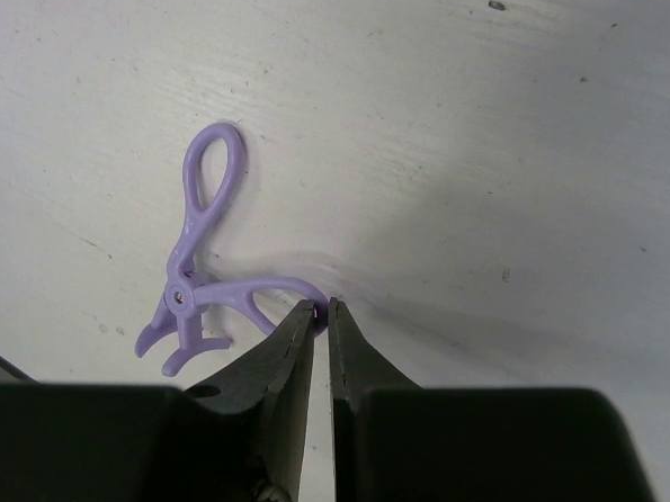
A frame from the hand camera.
The purple scissor-shaped eyelash curler @ x=194, y=279 is how far from the camera?
A. 18.3 cm B. 8.8 cm
=> A
Could you tell me how far apart point x=574, y=116 and point x=106, y=299 really are?
A. 35.7 cm B. 15.3 cm C. 23.3 cm D. 10.0 cm
=> C
What's farther from the viewpoint: point x=529, y=347 or point x=126, y=369?
A. point x=529, y=347 B. point x=126, y=369
=> B
